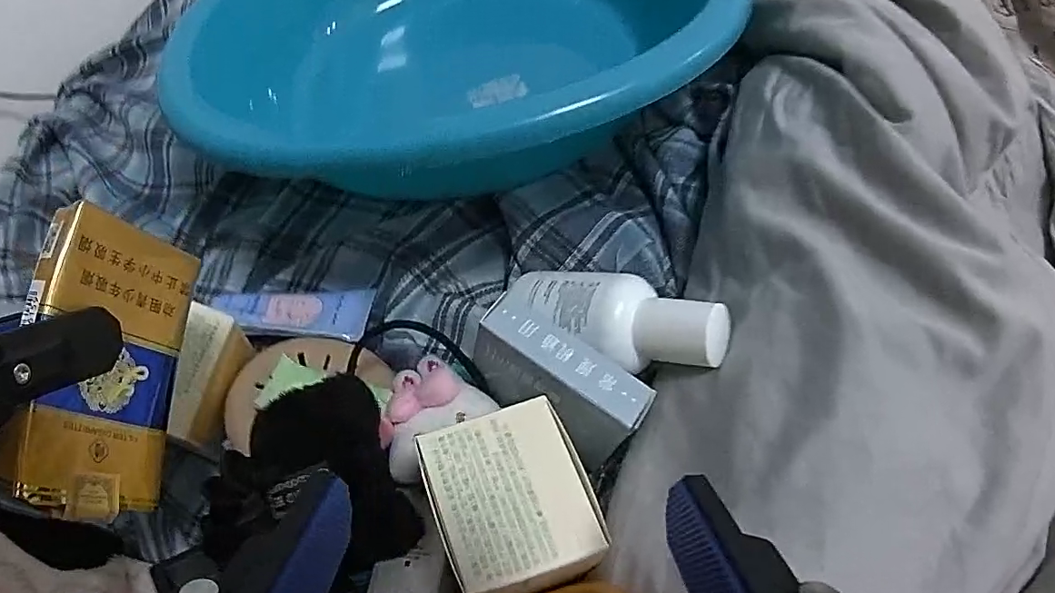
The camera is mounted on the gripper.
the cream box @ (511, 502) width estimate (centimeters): 4
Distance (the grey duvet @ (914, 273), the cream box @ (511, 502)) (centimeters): 15
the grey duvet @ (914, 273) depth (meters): 0.15
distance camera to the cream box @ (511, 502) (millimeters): 149
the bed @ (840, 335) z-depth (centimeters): 15
